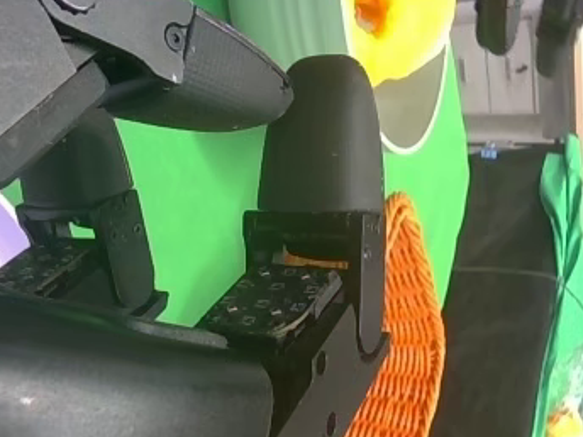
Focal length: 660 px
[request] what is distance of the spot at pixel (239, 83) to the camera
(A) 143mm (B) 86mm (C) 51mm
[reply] (A) 143mm
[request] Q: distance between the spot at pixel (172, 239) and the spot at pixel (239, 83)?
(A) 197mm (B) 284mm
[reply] (A) 197mm
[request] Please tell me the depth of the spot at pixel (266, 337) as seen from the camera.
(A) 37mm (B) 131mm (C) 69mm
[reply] (B) 131mm
